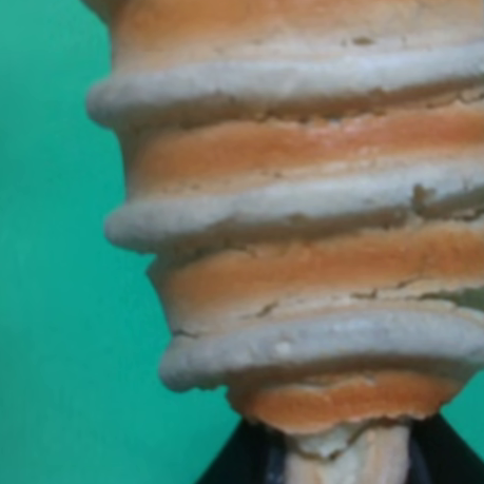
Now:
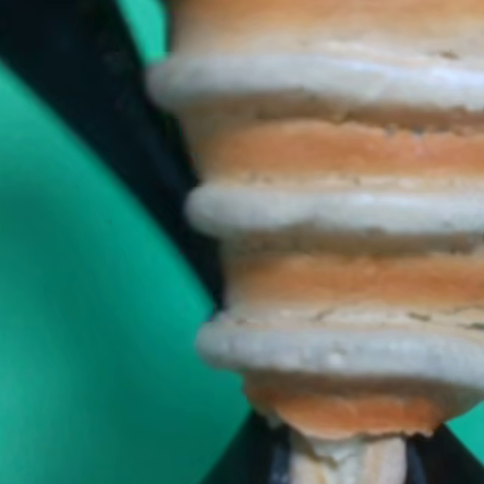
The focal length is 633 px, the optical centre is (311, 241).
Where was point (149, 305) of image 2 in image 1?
hidden
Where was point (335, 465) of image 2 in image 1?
moved
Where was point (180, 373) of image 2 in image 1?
hidden
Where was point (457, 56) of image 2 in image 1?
moved
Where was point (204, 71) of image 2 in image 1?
moved
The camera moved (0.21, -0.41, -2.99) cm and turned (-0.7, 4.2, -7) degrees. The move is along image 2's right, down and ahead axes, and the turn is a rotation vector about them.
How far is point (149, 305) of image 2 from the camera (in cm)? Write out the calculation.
Match in image 1: hidden, so can't triangulate
Depth ≈ 31.6 cm
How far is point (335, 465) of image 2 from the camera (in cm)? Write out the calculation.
Match in image 1: it moved, so can't triangulate
Depth ≈ 8.4 cm
